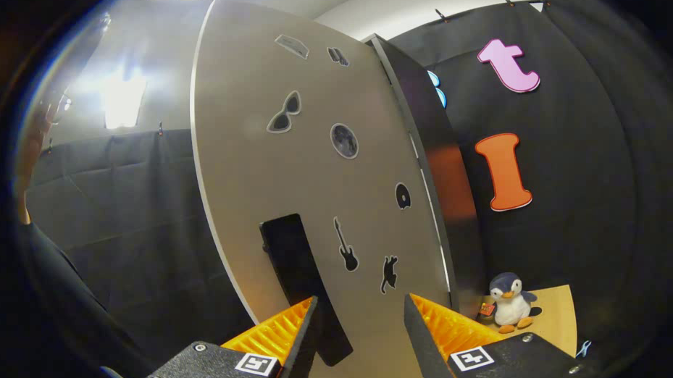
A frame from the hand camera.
The surface at x=313, y=170 vs the surface at x=466, y=242: is the first one farther from the camera?
nope
The surface at x=204, y=123 vs the door at x=296, y=170: is the first one farther from the camera?
nope
The surface at x=343, y=314 vs the surface at x=529, y=145: is the first one farther from the camera?
nope
The surface at x=515, y=313 vs the surface at x=276, y=61: is the first one farther from the camera?
yep
I need the actual distance from the surface at x=529, y=145 to the door at x=296, y=170, not the on-screen one. Give it in inches.
32.2 inches
So how far is the surface at x=204, y=123 from the surface at x=313, y=170? Give it in inches.
4.4 inches
